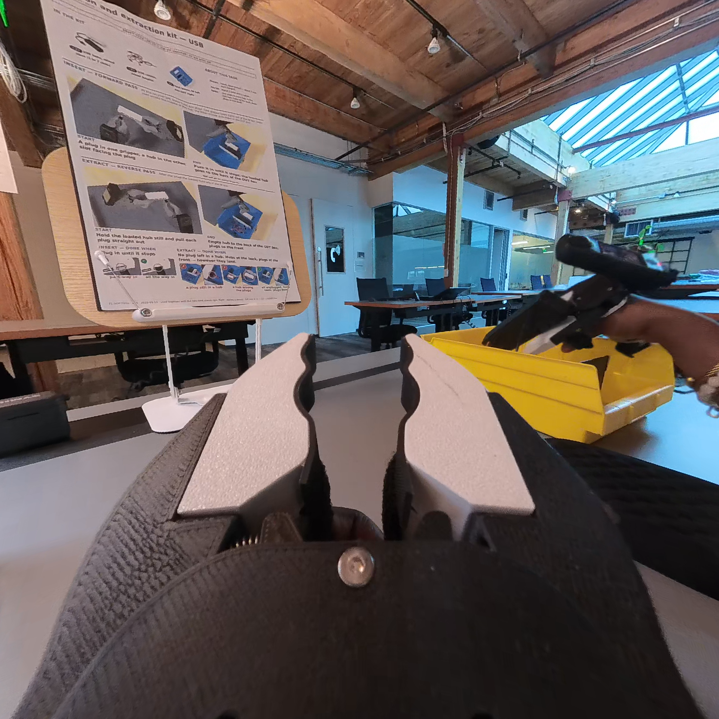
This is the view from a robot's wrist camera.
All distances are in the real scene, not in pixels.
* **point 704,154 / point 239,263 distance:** 771.4 cm
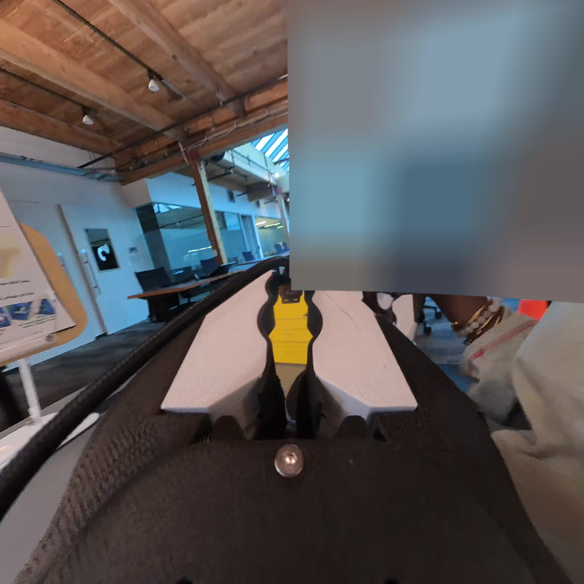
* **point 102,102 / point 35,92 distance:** 87.0 cm
